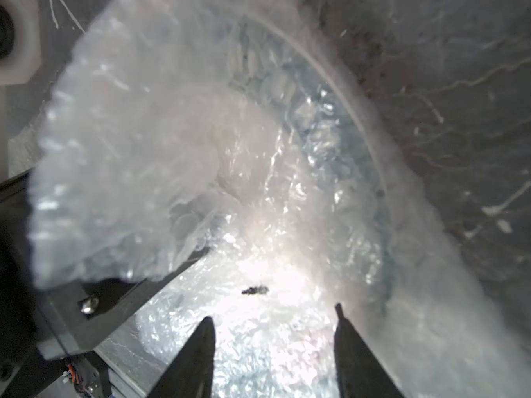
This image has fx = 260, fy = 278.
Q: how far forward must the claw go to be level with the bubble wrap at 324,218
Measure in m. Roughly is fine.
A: About 0.03 m
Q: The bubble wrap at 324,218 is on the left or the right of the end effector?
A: Right
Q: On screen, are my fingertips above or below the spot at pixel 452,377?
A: Above
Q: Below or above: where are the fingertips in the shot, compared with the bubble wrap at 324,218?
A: Below
